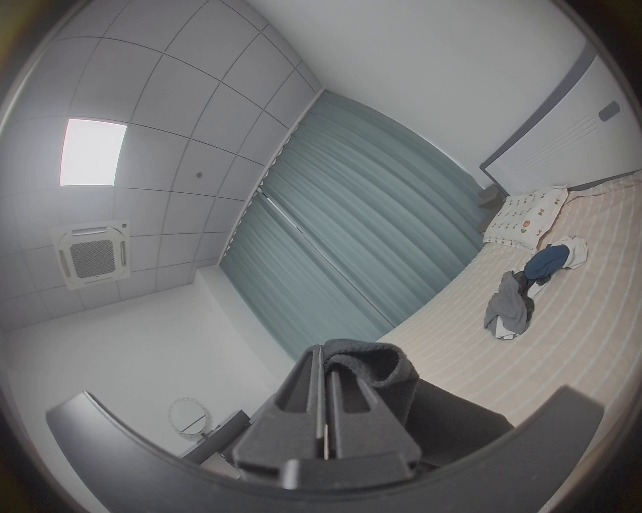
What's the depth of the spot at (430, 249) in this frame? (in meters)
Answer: 1.54
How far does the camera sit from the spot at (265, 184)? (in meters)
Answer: 2.31
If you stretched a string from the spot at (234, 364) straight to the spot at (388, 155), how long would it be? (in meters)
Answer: 3.41
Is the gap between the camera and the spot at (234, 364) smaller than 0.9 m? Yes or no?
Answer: No.
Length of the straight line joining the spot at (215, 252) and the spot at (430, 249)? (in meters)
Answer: 3.14
